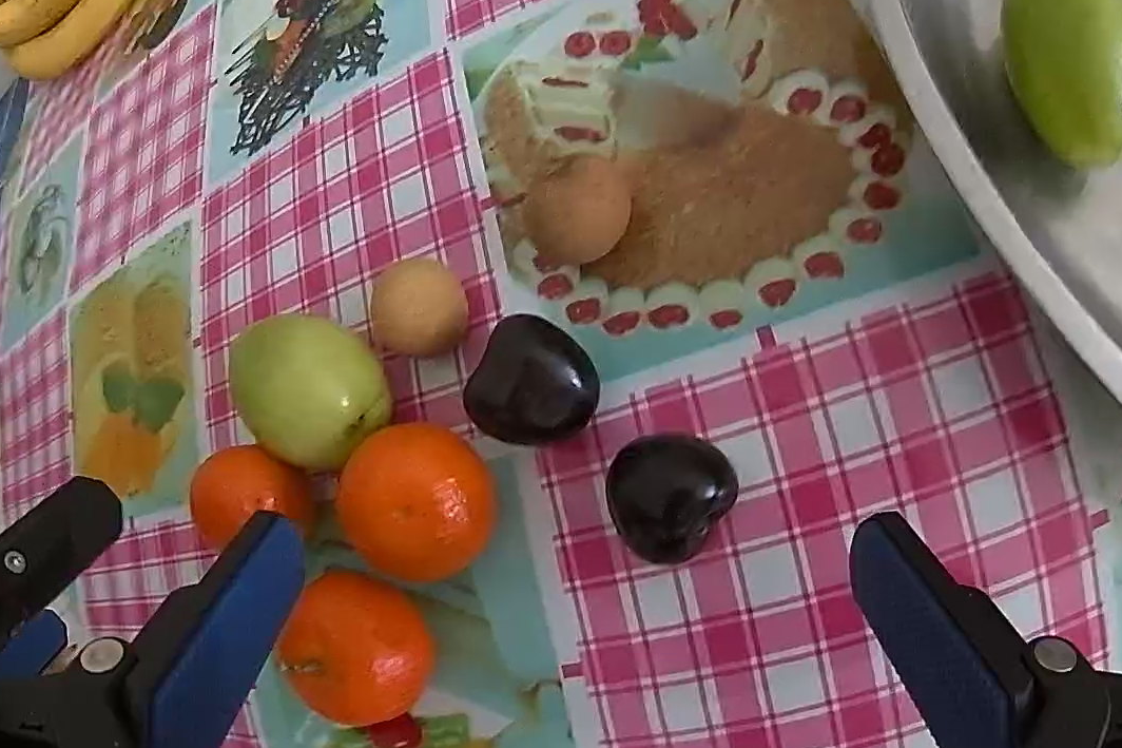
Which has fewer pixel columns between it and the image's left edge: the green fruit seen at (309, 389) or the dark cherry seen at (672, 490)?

the green fruit

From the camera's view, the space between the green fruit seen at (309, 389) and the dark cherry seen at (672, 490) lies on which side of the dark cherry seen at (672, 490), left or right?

left

